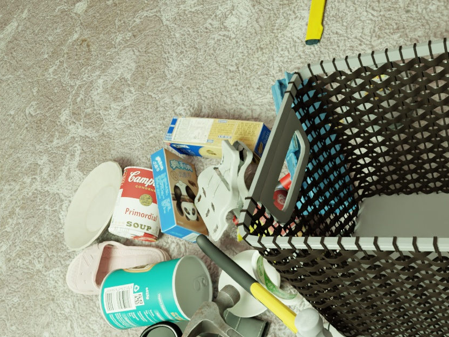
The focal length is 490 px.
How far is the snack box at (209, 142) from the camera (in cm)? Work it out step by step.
Edge pixels: (165, 135), (266, 142)
Real span: about 17.9 cm
Span in pixels = sqrt((266 - 165)^2 + (142 - 135)^2) = 101 px
Distance = focal length * real span / span in pixels = 490 * 17.9 / 101 = 86.8 cm
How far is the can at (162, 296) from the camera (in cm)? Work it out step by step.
Edge pixels: (99, 304), (212, 282)
Real span: about 18.1 cm
Span in pixels = sqrt((212 - 99)^2 + (304 - 282)^2) = 115 px
Distance = focal length * real span / span in pixels = 490 * 18.1 / 115 = 77.1 cm
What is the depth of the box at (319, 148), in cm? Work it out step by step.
Edge pixels: (287, 72), (324, 214)
Real span: about 22.3 cm
Span in pixels = sqrt((324 - 287)^2 + (214 - 72)^2) = 147 px
Distance = focal length * real span / span in pixels = 490 * 22.3 / 147 = 74.3 cm
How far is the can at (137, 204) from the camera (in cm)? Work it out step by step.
Edge pixels: (134, 166), (134, 239)
Real span: about 13.2 cm
Span in pixels = 239 - 166 = 73 px
Distance = focal length * real span / span in pixels = 490 * 13.2 / 73 = 88.6 cm
